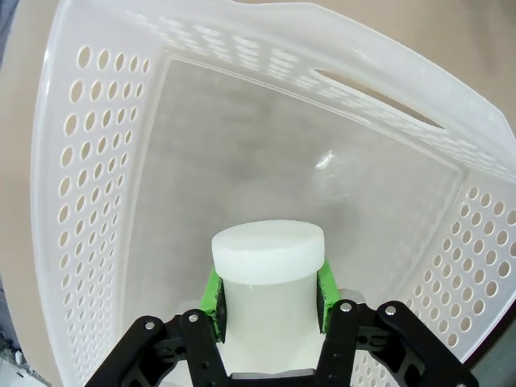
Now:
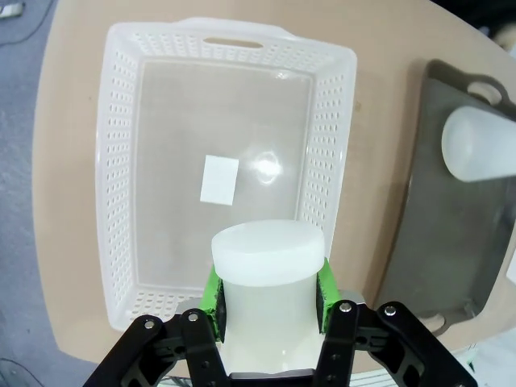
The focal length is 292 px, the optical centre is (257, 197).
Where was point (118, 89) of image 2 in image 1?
[91, 137]
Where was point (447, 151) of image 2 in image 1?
out of view
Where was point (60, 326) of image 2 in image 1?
[33, 358]
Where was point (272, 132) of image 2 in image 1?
[376, 248]
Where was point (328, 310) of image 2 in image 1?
on the gripper
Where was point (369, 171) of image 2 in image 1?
hidden
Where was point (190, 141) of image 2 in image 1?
hidden
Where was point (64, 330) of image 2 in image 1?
[37, 362]
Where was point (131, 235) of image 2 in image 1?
[120, 323]
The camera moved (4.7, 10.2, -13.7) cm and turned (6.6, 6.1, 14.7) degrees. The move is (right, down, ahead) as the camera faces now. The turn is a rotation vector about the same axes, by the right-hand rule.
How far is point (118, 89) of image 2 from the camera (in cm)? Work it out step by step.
Same point in image 1: (91, 137)
Lens distortion: too large to triangulate
Estimated depth: about 22.9 cm
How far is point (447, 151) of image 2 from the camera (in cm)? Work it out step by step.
Same point in image 1: out of view, so can't triangulate
Estimated depth: about 32.3 cm
